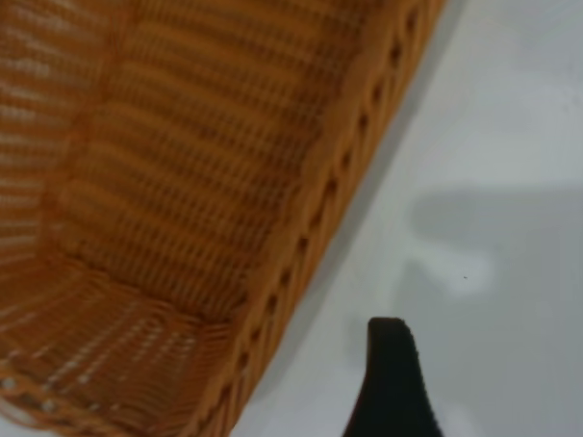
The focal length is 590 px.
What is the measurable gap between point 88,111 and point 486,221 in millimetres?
214

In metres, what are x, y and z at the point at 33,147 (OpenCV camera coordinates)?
(-0.133, -0.037, 0.311)

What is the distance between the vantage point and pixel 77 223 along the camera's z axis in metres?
0.33

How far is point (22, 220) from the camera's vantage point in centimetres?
32.2

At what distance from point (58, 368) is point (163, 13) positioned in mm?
183

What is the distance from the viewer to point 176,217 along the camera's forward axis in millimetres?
313

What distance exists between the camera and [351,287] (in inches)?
11.82

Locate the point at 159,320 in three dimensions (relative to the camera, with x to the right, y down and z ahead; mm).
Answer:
(-69, 53, 308)

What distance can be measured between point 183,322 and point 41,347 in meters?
0.07

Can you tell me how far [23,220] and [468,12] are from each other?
25.2cm

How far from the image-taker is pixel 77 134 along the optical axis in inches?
12.70

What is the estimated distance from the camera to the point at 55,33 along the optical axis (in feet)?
0.97

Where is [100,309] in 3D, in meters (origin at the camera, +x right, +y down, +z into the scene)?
(-0.097, 0.046, 0.303)

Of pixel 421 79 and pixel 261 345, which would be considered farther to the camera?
pixel 421 79

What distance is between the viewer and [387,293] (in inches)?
11.64

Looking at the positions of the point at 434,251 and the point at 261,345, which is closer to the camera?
the point at 261,345

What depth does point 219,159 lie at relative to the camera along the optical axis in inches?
12.05

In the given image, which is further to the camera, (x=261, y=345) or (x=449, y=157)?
(x=449, y=157)

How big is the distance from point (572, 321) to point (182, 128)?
0.702 ft

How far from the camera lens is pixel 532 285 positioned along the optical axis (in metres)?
0.28

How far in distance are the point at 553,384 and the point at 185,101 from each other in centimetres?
22.9
